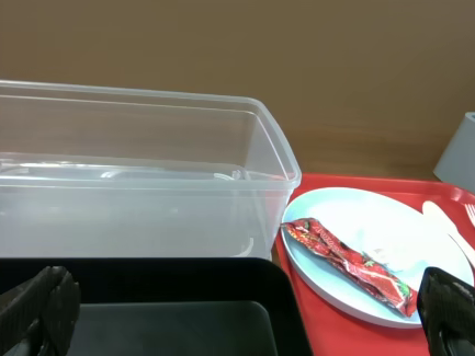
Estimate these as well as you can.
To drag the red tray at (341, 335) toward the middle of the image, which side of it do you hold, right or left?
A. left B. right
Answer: A
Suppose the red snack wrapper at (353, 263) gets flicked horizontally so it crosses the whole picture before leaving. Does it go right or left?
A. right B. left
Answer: B
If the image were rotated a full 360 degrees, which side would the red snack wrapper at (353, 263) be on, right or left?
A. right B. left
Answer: A
